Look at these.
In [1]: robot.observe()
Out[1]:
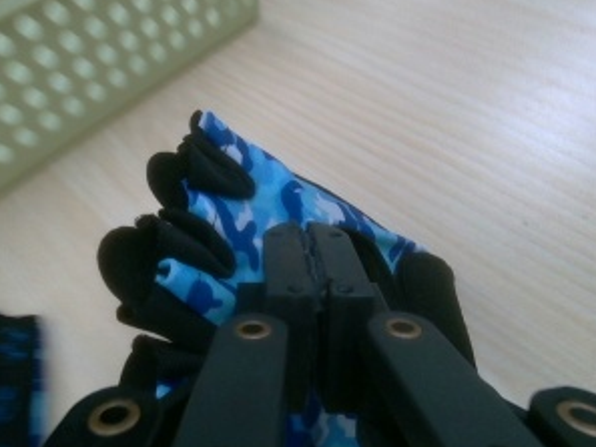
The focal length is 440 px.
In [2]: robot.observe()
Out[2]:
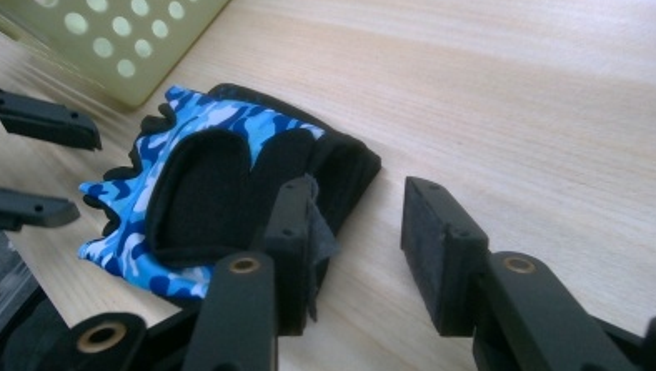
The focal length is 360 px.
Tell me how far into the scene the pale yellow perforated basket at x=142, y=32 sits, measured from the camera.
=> 7.8 in
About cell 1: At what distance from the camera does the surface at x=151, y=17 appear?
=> 9.4 in
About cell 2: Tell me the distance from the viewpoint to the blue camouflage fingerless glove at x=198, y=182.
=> 5.2 in
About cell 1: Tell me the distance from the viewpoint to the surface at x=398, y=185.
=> 8.8 in
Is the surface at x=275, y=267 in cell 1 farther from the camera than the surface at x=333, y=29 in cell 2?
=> No
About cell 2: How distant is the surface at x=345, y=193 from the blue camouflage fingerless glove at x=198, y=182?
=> 2.1 in
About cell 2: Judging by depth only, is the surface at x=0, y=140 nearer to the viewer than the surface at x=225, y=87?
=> No
